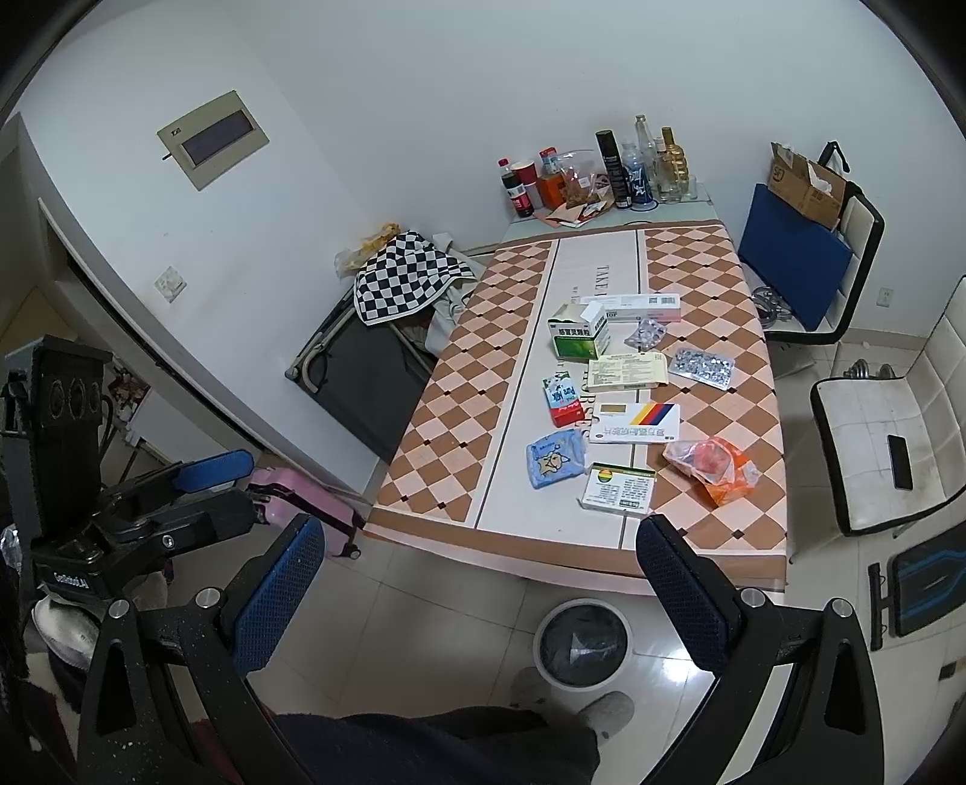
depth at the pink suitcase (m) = 1.17
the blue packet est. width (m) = 0.09
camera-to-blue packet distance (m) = 0.53
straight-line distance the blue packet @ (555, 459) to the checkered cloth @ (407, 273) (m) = 1.06
